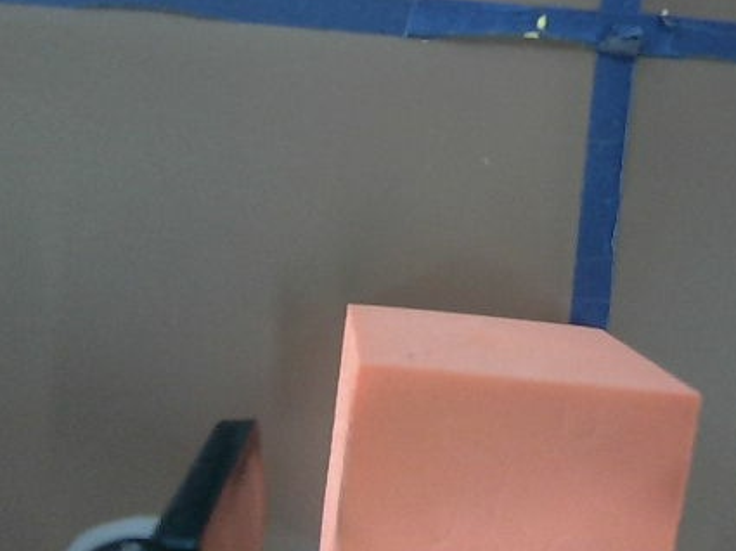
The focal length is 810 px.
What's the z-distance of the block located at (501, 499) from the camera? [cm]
The camera depth at the block located at (501, 499) is 13.8 centimetres.
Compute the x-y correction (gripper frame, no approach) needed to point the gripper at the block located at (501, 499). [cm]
To line the gripper up with the block located at (501, 499), it should move 0.1 centimetres to the left and 0.0 centimetres down.
